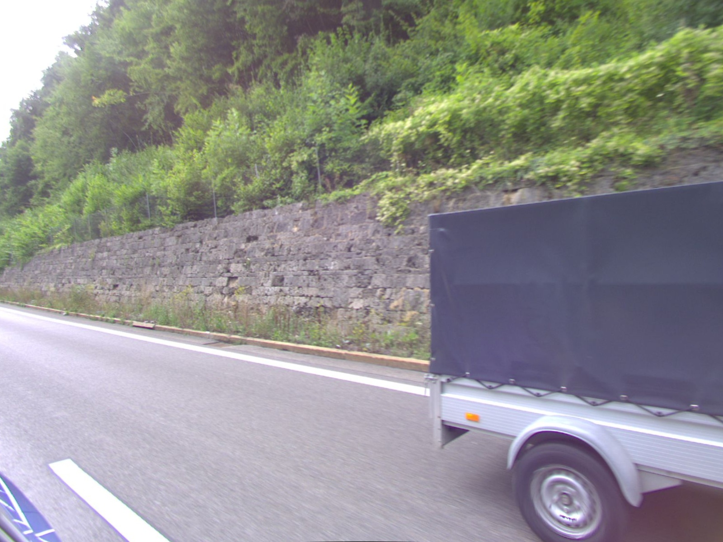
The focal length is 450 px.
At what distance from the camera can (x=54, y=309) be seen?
2068 cm

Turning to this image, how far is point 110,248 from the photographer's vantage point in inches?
784

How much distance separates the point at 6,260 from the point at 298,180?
33.6 meters

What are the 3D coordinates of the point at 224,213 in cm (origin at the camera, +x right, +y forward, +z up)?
(-466, 1543, 190)

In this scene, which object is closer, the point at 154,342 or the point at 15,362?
the point at 15,362

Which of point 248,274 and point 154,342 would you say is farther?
point 248,274

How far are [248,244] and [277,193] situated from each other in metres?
1.63

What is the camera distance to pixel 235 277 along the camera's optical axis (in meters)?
12.5

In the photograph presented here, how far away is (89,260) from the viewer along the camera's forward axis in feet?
70.4

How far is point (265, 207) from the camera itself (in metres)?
13.6

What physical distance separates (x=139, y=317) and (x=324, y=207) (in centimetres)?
842

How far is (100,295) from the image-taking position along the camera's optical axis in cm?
1925

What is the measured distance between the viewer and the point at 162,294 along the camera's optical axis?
13862mm

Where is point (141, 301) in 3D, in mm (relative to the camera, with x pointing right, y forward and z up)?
(-6673, 13773, -910)

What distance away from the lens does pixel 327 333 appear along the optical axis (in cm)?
937

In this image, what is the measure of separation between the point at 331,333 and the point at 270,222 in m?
4.52

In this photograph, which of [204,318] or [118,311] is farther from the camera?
[118,311]

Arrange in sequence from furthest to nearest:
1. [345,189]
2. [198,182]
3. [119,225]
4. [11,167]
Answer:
[11,167], [119,225], [198,182], [345,189]

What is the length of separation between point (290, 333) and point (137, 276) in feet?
32.3

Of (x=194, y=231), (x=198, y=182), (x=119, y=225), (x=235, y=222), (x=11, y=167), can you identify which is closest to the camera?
(x=235, y=222)

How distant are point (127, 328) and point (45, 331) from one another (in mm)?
2201

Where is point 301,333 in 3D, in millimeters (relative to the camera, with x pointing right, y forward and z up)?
(-1263, 9476, -1267)

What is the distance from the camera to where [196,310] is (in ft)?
39.4
